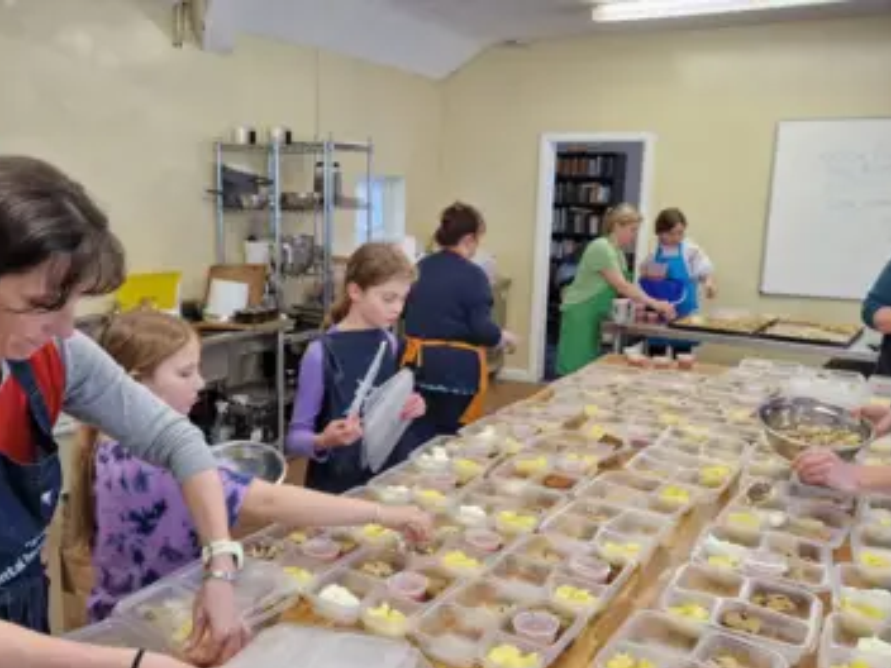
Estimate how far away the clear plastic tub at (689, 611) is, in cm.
134.7
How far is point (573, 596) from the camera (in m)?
1.365
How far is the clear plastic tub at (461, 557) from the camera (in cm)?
147.9
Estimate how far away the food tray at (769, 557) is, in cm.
152.6
